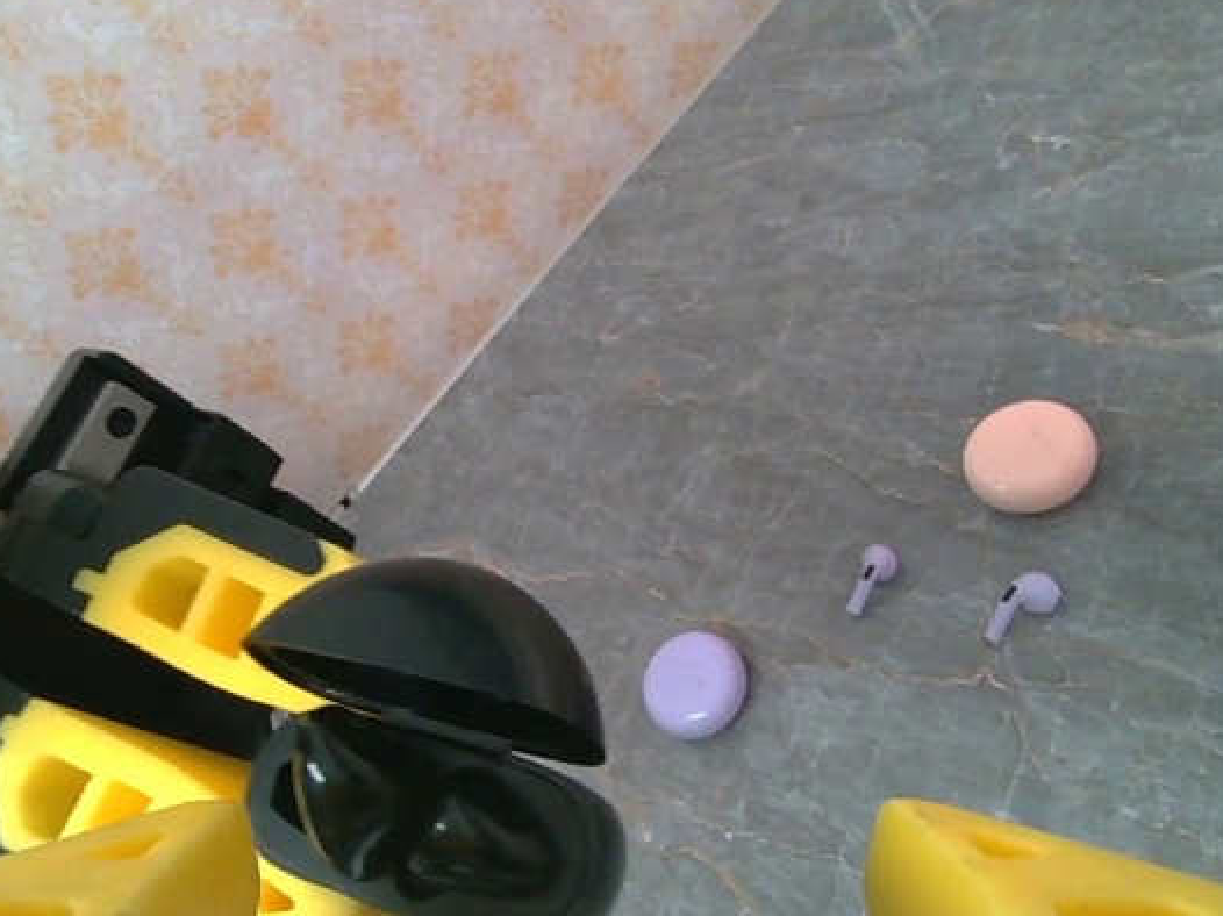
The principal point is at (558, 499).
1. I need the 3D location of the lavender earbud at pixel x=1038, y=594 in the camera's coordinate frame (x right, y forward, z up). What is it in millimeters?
(182, 343, -36)
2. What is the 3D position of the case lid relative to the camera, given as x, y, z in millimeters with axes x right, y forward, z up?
(-13, 98, -16)
